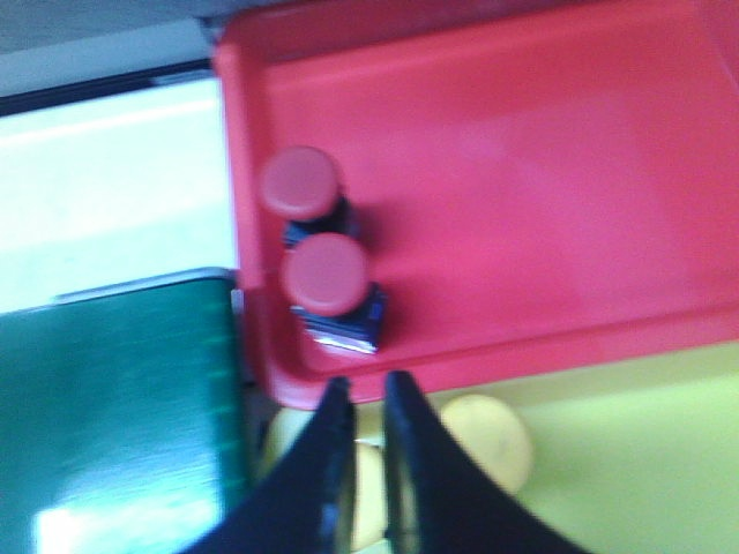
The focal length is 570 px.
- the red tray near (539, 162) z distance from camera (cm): 34.5
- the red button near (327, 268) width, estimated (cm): 3.8
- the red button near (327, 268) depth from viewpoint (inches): 9.6
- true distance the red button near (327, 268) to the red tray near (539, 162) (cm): 17.0
